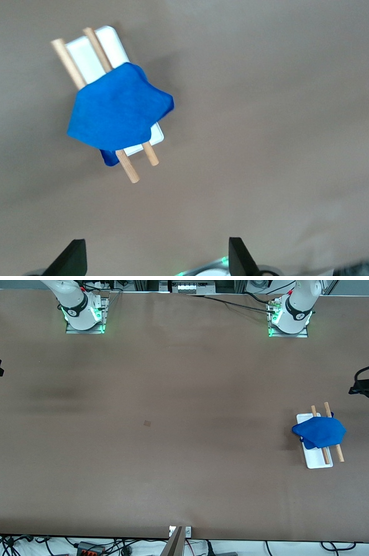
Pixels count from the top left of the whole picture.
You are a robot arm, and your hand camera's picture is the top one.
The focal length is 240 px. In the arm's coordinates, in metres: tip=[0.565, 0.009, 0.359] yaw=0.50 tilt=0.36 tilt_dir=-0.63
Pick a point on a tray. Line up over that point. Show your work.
Tray: at (112, 46)
Going straight down, the gripper lands at: (142, 130)
Gap right in the picture ~ -0.041 m
Gap up in the picture ~ 0.125 m
Picture right, in the arm's axes = (cos(yaw), sin(yaw)) = (cos(0.50), sin(0.50)) = (0.878, 0.479)
Picture up, in the arm's axes = (-sin(yaw), cos(yaw)) = (-0.479, 0.878)
Move = gap right * picture right + gap up * picture up = -0.041 * (0.878, 0.479) + 0.125 * (-0.479, 0.878) = (-0.096, 0.090) m
Goal = tip + move = (0.565, 0.009) + (-0.096, 0.090) = (0.469, 0.099) m
Distance to move = sqrt((-0.096)**2 + 0.090**2) = 0.132 m
Lined up before moving (within 0.02 m)? 0.132 >= 0.02, so no
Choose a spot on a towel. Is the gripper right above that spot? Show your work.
Towel: at (119, 108)
Going straight down, the gripper lands at: (142, 130)
Gap right in the picture ~ -0.032 m
Gap up in the picture ~ 0.040 m
Picture right, in the arm's axes = (cos(yaw), sin(yaw)) = (cos(0.50), sin(0.50)) = (0.878, 0.479)
Picture up, in the arm's axes = (-sin(yaw), cos(yaw)) = (-0.479, 0.878)
Move = gap right * picture right + gap up * picture up = -0.032 * (0.878, 0.479) + 0.040 * (-0.479, 0.878) = (-0.047, 0.020) m
Goal = tip + move = (0.565, 0.009) + (-0.047, 0.020) = (0.518, 0.029) m
Distance to move = sqrt((-0.047)**2 + 0.020**2) = 0.051 m
Lined up (within 0.02 m)? 0.051 >= 0.02, so no
